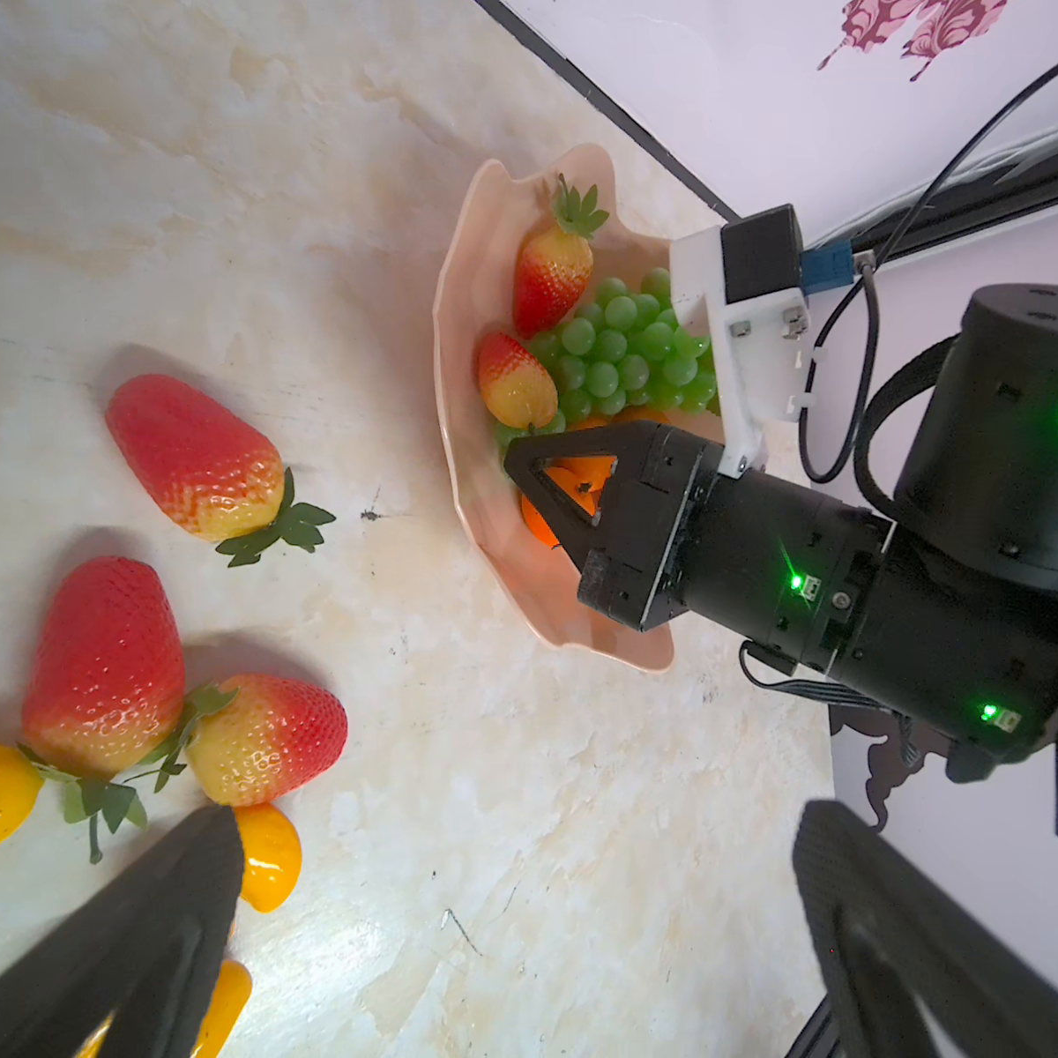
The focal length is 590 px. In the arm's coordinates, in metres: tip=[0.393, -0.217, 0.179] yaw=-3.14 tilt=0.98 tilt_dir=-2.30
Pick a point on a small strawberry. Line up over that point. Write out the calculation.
Small strawberry: pixel (271, 740)
Spot straight below the gripper: (209, 739)
Error right in the image ≈ 0.019 m
Error up in the image ≈ -0.002 m
Image right, in the arm's axes = (cos(yaw), sin(yaw)) = (cos(-3.14), sin(-3.14)) = (-1.000, -0.002)
Image up, in the arm's axes = (-sin(yaw), cos(yaw)) = (0.002, -1.000)
Move = error right × image right + error up × image up = 0.019 × (-1.000, -0.002) + (-0.002) × (0.002, -1.000) = (-0.019, 0.002) m
Goal = tip + move = (0.393, -0.217) + (-0.019, 0.002) = (0.374, -0.215) m
Distance to move = √((-0.019)² + 0.002²) = 0.019 m
Lined up to begin with (within 0.02 m)? 0.019 < 0.02, so yes
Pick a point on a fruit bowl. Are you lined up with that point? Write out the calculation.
Fruit bowl: pixel (501, 214)
Spot straight below the gripper: (209, 739)
Error right in the image ≈ 0.100 m
Error up in the image ≈ 0.212 m
Image right, in the arm's axes = (cos(yaw), sin(yaw)) = (cos(-3.14), sin(-3.14)) = (-1.000, -0.002)
Image up, in the arm's axes = (-sin(yaw), cos(yaw)) = (0.002, -1.000)
Move = error right × image right + error up × image up = 0.100 × (-1.000, -0.002) + 0.212 × (0.002, -1.000) = (-0.100, -0.212) m
Goal = tip + move = (0.393, -0.217) + (-0.100, -0.212) = (0.293, -0.429) m
Distance to move = √((-0.100)² + (-0.212)²) = 0.234 m
Lined up (within 0.02 m)? 0.234 ≥ 0.02, so no
